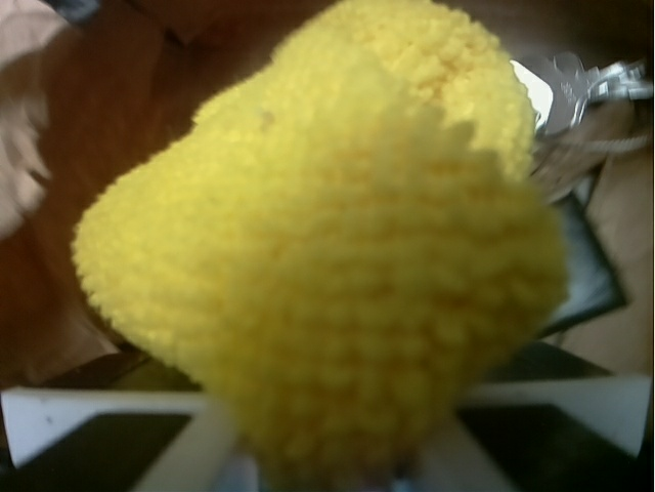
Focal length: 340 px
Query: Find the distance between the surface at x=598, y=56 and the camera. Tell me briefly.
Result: 12.1 centimeters or so.
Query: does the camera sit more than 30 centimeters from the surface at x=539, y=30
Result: No
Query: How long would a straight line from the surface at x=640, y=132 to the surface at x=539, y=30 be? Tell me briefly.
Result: Approximately 5.7 centimeters.
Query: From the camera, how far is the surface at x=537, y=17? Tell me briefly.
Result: 12.5 centimeters.
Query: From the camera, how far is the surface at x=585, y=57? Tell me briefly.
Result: The camera is 12.3 centimeters from the surface at x=585, y=57.
